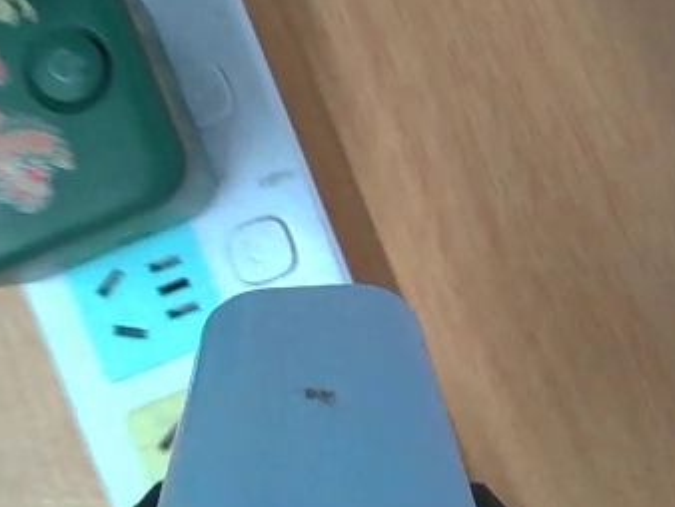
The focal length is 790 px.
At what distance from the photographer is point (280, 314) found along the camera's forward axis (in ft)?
0.287

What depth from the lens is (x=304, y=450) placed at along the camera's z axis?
69 mm

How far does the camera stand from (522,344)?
23.4 centimetres

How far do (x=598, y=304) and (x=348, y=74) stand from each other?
0.100 m

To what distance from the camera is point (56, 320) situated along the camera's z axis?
0.195 m

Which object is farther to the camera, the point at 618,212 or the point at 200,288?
the point at 618,212

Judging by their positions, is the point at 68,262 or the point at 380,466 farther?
the point at 68,262

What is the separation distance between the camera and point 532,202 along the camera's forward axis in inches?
9.19

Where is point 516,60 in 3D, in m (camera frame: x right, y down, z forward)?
(0.053, -0.057, 0.233)

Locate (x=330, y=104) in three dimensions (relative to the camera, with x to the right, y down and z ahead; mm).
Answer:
(-2, -43, 229)

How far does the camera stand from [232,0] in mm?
197

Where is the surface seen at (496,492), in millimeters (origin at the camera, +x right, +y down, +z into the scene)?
(47, 70, 234)

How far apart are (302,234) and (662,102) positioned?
119 millimetres

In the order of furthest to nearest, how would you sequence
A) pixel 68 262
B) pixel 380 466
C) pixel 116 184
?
pixel 68 262
pixel 116 184
pixel 380 466

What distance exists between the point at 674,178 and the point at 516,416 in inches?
3.35

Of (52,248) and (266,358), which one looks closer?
(266,358)

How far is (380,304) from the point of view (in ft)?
0.296

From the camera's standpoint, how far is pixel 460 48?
231 millimetres

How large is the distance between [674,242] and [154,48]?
163 mm

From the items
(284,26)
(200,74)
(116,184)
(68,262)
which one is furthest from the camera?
(284,26)

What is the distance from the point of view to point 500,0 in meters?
0.232

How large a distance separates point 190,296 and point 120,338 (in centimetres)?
2.0

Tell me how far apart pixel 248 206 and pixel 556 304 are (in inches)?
3.87
